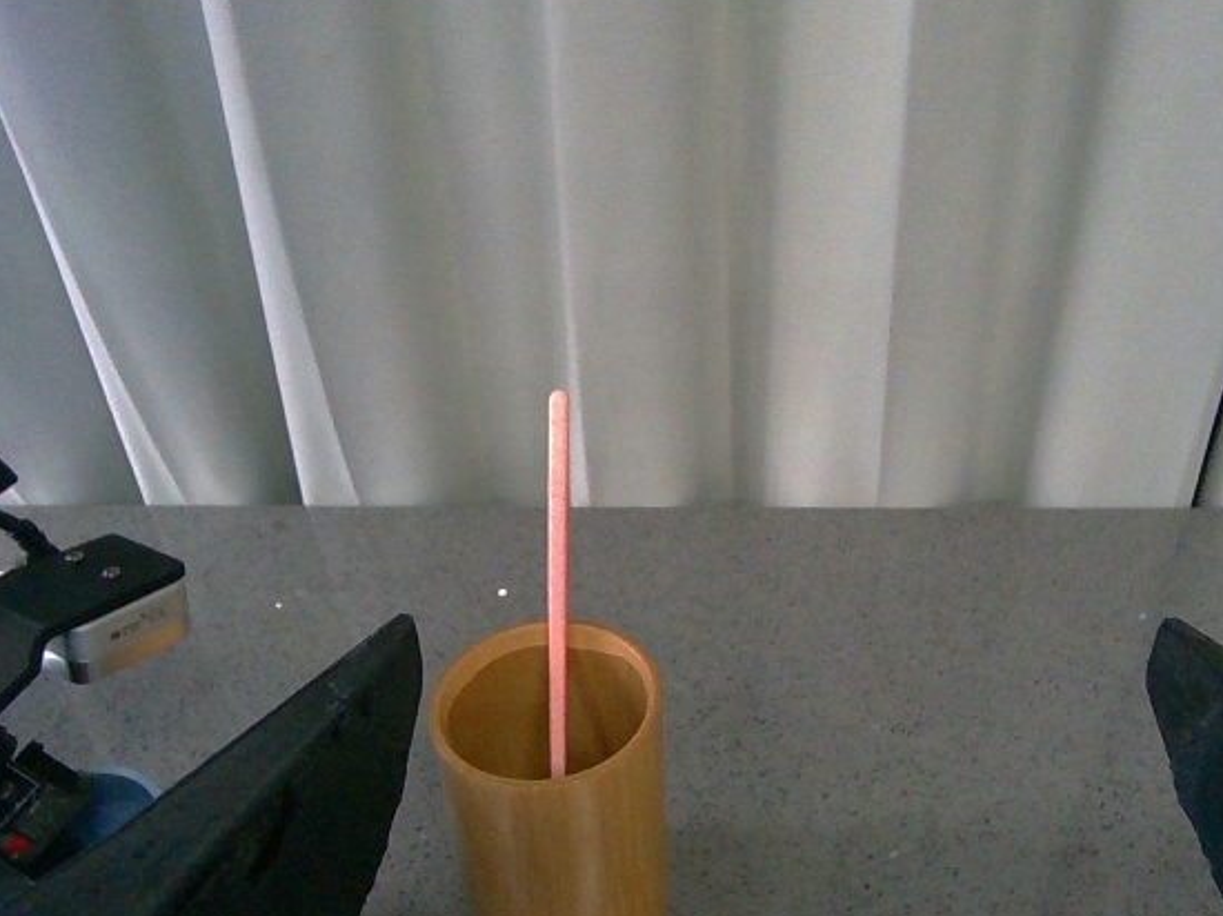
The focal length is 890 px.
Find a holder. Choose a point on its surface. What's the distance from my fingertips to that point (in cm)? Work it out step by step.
Where the fingertips would meet: at (765, 641), depth ≈ 10.0 cm
Holder: at (550, 797), depth ≈ 27.7 cm
Forward = object depth − fingertip depth = 27.7 − 10.0 = 17.7 cm
Right of the fingertips ≈ -5.3 cm
Down from the fingertips ≈ 8.9 cm
Total distance = √(forward² + right² + down²) = √(17.7² + (-5.3)² + 8.9²) = 20.5 cm
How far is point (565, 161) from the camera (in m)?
0.51
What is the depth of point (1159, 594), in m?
0.55
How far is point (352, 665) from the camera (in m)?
0.09
